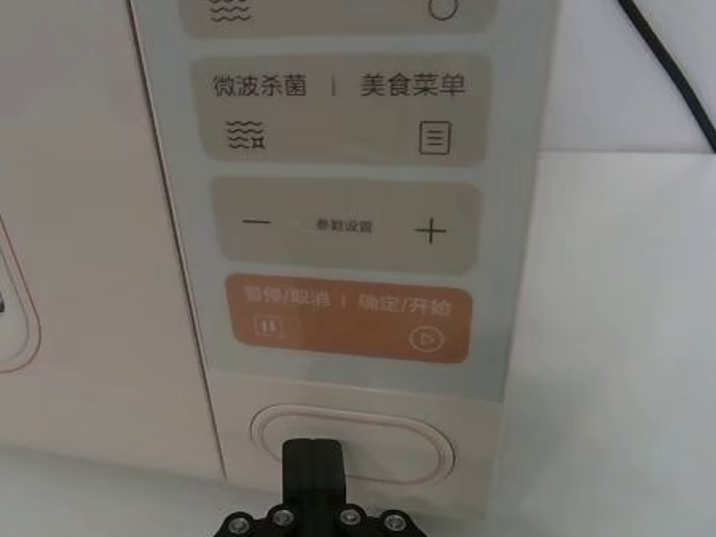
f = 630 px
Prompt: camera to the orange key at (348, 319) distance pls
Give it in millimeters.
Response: 153 millimeters

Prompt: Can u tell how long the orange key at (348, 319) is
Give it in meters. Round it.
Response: 0.06 meters

